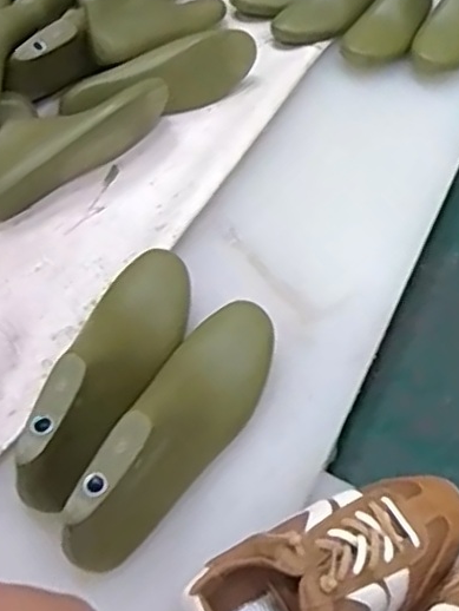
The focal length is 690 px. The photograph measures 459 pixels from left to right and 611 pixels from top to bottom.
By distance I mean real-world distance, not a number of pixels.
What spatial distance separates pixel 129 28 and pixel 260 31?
9.09 inches

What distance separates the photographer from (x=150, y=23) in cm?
86.3

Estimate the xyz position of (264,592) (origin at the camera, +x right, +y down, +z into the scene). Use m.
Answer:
(0.027, 0.205, 0.526)

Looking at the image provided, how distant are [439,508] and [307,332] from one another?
20.7 centimetres

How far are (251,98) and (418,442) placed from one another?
1.560 ft

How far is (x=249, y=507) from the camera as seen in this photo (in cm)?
57.1

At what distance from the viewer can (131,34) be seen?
84.1cm

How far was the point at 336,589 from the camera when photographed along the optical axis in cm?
46.8

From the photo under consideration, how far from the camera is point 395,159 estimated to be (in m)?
0.828

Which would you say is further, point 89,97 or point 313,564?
point 89,97

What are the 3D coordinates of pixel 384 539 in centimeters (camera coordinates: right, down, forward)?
(11.0, 16.4, 50.6)

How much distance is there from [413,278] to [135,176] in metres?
0.337

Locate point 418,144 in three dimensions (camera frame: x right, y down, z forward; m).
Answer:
(0.239, -0.203, 0.845)

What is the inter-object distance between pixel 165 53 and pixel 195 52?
37 millimetres

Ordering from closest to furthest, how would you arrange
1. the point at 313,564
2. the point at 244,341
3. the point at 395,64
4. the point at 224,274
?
the point at 313,564
the point at 244,341
the point at 224,274
the point at 395,64

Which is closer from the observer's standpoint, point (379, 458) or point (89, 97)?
point (379, 458)

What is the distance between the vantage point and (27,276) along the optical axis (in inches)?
27.43

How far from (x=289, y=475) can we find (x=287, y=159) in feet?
1.249

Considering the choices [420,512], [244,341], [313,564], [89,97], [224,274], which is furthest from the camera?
[89,97]

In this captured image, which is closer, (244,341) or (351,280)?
(244,341)

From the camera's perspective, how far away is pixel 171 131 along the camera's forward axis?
84.1 cm

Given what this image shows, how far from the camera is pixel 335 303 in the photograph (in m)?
0.696

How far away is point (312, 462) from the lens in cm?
59.8
